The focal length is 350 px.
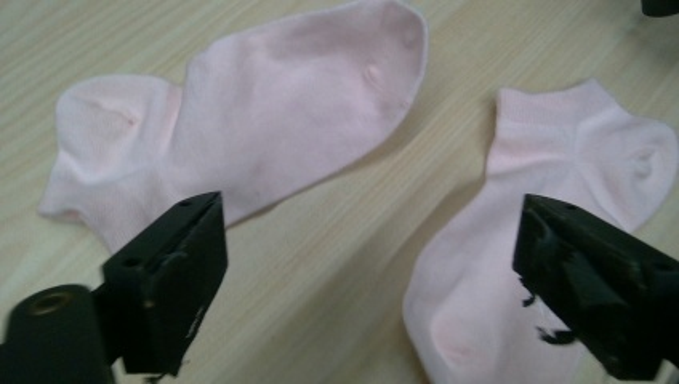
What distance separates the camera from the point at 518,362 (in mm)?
149

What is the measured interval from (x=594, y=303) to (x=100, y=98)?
213 millimetres

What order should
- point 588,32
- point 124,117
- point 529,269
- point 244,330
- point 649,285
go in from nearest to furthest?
point 649,285
point 529,269
point 244,330
point 124,117
point 588,32

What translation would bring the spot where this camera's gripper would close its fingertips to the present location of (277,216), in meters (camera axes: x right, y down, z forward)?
(-0.038, 0.004, 0.048)

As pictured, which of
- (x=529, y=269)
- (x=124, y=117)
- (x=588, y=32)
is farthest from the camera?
(x=588, y=32)

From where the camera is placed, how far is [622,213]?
0.170m

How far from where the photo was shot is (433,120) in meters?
0.181

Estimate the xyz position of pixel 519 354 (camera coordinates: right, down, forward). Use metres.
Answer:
(0.078, 0.070, 0.150)

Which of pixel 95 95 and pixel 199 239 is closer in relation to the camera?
pixel 199 239

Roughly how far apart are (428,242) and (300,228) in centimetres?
6.0

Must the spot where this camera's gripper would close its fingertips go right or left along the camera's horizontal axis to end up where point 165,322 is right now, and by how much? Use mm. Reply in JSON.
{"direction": "left", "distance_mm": 42}

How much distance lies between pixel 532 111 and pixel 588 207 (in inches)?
2.13

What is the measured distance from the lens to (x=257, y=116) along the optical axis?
17.4 centimetres

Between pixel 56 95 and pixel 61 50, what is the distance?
27 mm

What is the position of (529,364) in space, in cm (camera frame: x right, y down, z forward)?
(8.2, 7.4, 14.9)

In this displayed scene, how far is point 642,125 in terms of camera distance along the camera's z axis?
0.180 m

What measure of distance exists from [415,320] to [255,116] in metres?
0.123

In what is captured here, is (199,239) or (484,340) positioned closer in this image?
(199,239)

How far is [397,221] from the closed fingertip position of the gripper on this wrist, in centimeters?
5.4

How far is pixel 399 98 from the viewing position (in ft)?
0.593

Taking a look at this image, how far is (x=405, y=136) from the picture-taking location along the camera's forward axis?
0.178 metres

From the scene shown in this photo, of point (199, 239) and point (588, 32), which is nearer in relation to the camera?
point (199, 239)

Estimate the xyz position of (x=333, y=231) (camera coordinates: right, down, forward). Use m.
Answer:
(-0.003, 0.018, 0.161)

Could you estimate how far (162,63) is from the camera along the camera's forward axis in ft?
0.598

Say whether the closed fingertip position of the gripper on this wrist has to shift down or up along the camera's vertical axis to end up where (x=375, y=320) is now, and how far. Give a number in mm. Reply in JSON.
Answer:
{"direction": "down", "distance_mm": 48}

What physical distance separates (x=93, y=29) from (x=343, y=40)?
0.135 m

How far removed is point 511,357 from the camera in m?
0.149
